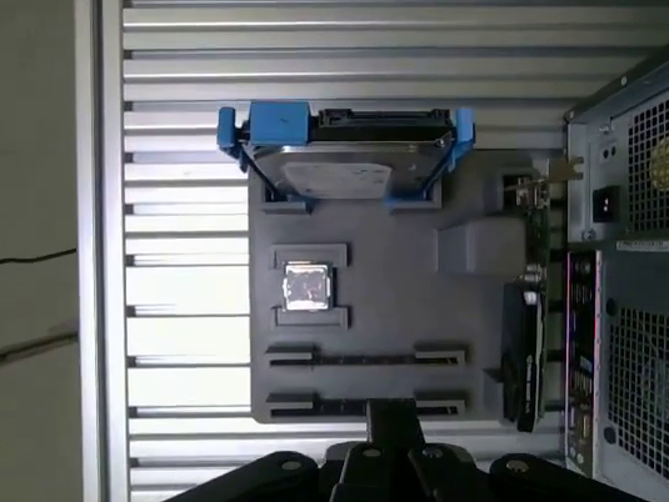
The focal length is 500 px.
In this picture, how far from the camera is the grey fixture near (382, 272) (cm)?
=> 37.1
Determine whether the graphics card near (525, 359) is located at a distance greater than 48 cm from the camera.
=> no
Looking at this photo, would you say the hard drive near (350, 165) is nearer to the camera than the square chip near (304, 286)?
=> yes
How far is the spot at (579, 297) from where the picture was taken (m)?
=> 0.345
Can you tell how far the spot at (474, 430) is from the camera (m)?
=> 0.375
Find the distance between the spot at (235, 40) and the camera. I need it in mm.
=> 387
